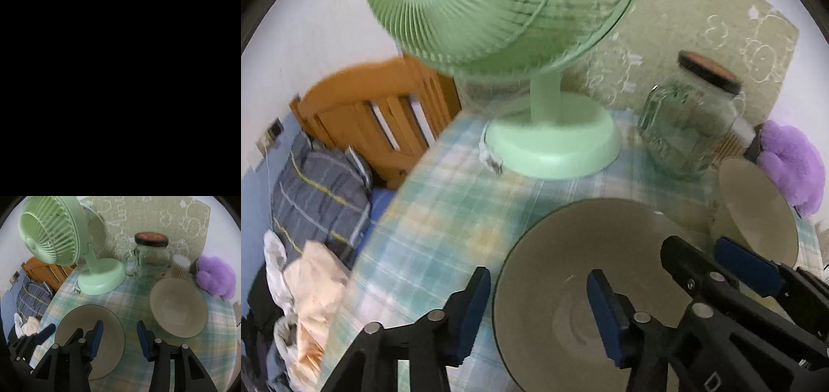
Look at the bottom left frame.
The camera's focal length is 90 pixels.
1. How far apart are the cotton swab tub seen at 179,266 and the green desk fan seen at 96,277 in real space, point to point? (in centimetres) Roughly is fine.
roughly 24 cm
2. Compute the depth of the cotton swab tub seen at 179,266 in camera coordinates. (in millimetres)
roughly 199 mm
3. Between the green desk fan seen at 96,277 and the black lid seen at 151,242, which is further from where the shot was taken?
the green desk fan
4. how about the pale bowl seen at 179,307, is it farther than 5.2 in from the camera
yes
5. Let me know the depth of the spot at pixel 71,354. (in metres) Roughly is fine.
roughly 0.06 m
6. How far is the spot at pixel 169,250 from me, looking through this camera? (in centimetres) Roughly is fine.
roughly 24 cm
